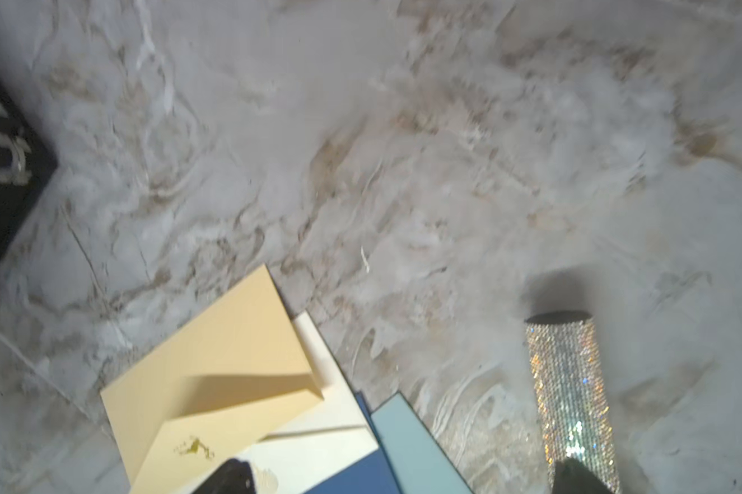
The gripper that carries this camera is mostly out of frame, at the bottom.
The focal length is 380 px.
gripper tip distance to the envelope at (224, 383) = 26.7 cm
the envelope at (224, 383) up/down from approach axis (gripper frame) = 13.5 cm down
